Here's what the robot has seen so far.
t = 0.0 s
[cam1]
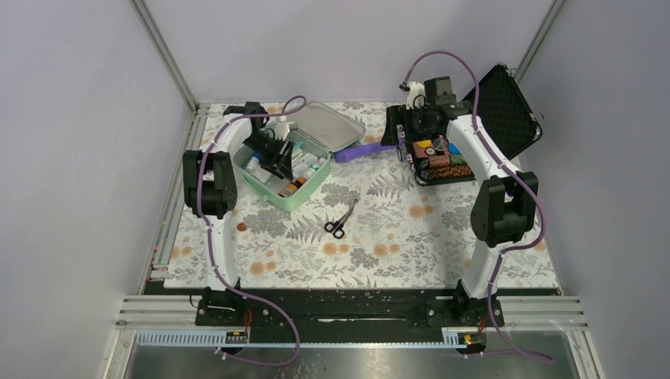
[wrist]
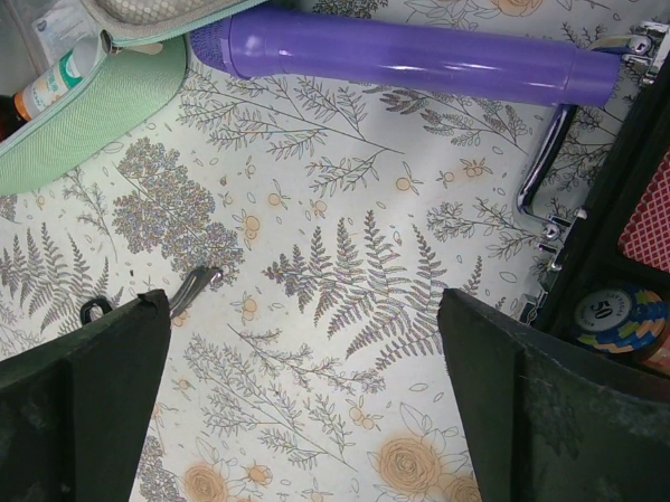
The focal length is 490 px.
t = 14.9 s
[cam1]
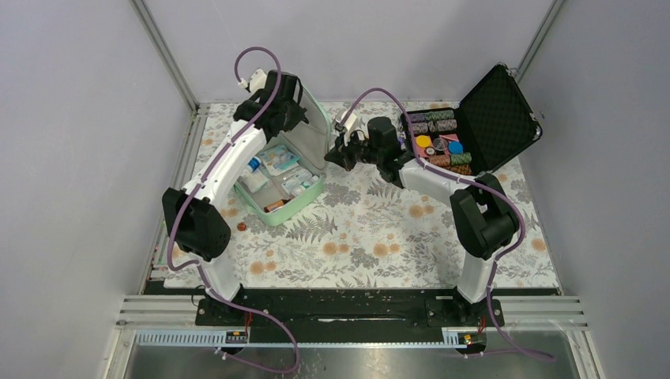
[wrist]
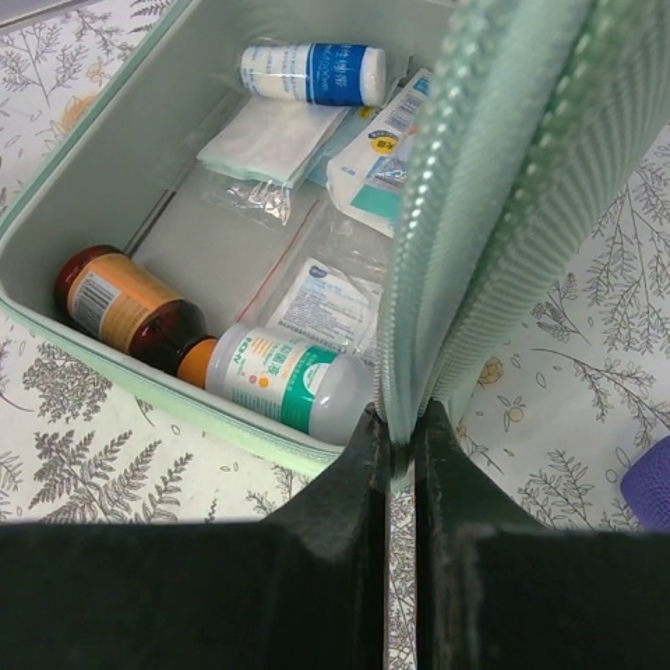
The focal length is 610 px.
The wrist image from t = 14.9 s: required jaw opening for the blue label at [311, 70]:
30 mm
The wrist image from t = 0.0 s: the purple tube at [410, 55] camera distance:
253 mm
